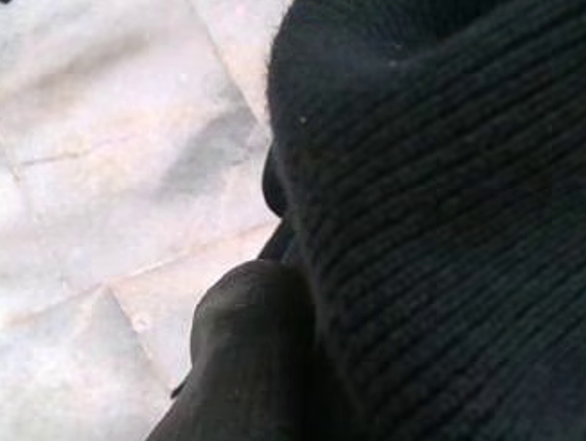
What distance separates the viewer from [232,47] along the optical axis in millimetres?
1060

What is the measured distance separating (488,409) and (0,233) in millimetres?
858

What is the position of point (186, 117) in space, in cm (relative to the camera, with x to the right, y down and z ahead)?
(-13.9, -13.3, 97.8)

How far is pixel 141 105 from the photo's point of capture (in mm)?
974

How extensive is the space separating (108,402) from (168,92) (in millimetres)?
431

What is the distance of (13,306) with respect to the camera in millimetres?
794

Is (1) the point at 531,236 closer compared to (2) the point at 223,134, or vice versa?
(1) the point at 531,236

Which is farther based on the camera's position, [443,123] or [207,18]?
[207,18]

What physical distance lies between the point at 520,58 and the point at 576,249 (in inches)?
0.60

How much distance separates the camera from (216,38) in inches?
41.86

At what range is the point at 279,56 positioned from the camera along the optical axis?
2.76 inches

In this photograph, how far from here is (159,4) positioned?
1074 millimetres

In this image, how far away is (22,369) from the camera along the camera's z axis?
75.8 cm

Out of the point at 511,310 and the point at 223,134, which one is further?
the point at 223,134

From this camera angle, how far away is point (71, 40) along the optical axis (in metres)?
1.01

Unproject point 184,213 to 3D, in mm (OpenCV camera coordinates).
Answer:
(-132, -7, 900)

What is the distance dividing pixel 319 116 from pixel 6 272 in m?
0.82

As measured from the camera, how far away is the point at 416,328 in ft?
0.18

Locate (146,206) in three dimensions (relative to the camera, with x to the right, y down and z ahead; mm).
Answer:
(-176, -16, 895)

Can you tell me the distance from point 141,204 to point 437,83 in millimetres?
861
